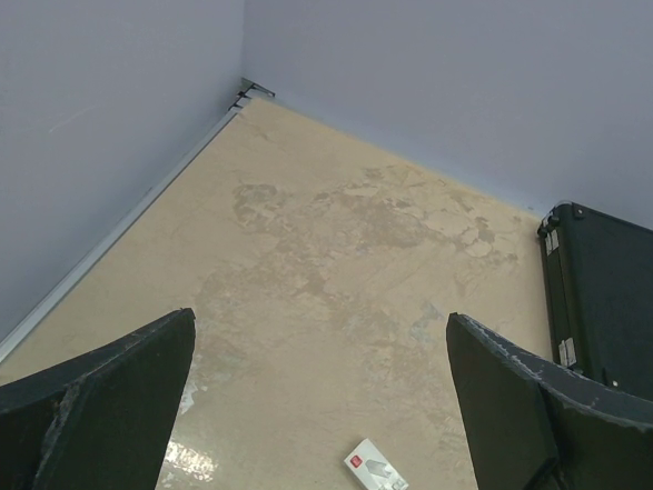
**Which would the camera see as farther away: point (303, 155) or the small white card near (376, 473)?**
point (303, 155)

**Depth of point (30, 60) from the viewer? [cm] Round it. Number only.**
35

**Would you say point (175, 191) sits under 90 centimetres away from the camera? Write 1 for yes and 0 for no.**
1

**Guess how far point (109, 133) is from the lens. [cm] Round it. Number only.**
46

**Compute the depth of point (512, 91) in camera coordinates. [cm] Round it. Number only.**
57

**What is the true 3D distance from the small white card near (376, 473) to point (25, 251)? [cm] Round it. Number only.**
38

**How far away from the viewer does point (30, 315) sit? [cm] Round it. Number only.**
42

